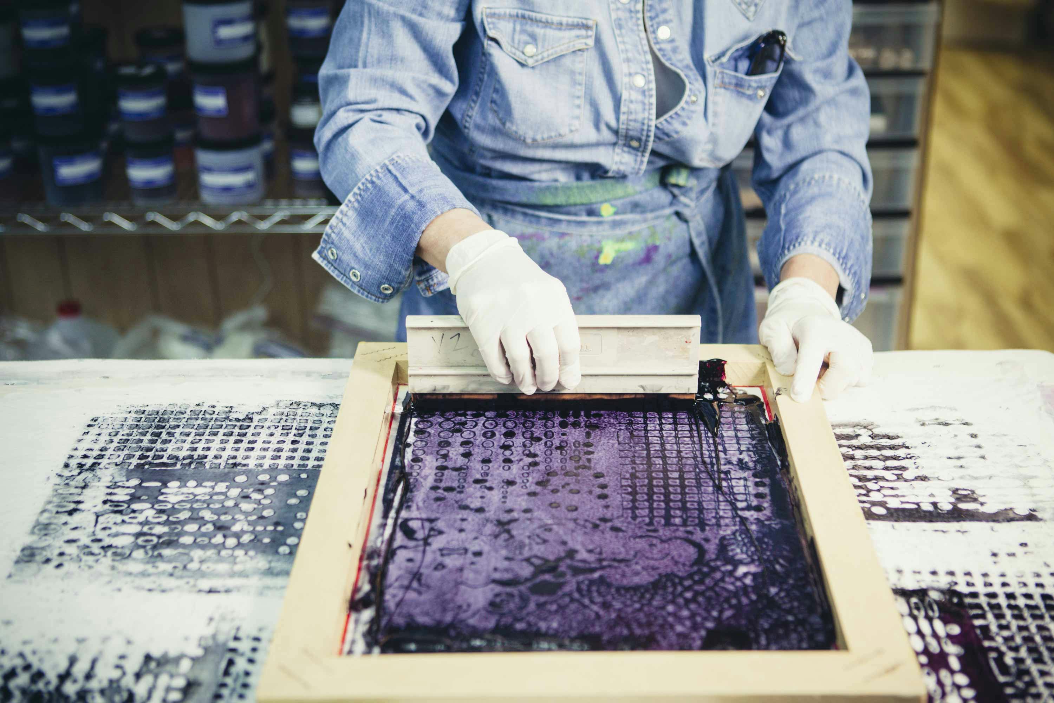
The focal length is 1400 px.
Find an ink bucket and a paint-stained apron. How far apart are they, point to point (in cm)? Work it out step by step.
Ink bucket: pixel (227, 99), depth ≈ 196.5 cm
Paint-stained apron: pixel (625, 247), depth ≈ 159.3 cm
Difference in the image plane ≈ 58.4 cm
Depth difference = 196.5 − 159.3 = 37.2 cm
Total distance = √(difference in the image plane² + depth difference²) = √(58.4² + 37.2²) = 69.2 cm
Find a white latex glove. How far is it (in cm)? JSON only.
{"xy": [514, 312], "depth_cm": 128.3}
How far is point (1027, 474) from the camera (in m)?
1.29
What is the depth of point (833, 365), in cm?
134.3
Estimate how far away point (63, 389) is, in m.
1.41
